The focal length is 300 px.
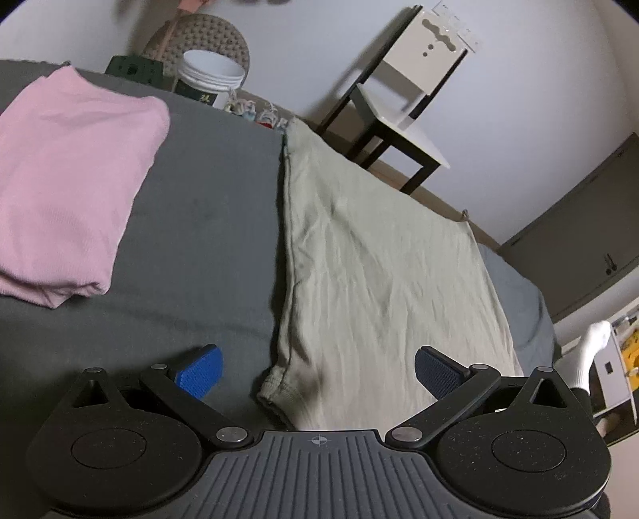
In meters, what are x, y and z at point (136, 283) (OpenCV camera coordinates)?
(-0.097, 0.004, 0.139)

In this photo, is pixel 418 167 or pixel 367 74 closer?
pixel 367 74

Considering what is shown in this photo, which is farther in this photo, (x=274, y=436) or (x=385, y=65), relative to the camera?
(x=385, y=65)

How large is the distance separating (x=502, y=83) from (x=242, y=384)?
1855 millimetres

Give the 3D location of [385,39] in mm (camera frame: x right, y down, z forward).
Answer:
(307, -1082, 1017)

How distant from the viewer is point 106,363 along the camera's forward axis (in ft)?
0.362

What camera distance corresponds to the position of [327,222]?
24.4cm

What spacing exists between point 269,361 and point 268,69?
4.550ft

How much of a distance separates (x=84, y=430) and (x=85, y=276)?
7.3 cm

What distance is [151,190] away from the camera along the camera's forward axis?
17.2 cm

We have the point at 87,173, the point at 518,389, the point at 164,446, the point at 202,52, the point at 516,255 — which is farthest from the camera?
the point at 516,255

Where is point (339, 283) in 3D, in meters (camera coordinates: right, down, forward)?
(0.015, 0.005, 0.217)

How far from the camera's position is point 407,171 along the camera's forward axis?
5.520 feet

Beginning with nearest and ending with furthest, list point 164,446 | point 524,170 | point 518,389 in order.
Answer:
1. point 164,446
2. point 518,389
3. point 524,170

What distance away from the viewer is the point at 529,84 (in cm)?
113.2

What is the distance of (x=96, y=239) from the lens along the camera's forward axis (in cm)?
10.6

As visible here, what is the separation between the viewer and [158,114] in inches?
6.44

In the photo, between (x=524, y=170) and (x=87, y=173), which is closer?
(x=87, y=173)

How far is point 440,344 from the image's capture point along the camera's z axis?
0.256 m

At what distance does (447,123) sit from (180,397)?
1786mm

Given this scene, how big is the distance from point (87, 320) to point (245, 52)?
1.363 m

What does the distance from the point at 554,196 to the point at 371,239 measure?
2718 millimetres

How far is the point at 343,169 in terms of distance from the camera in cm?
31.3
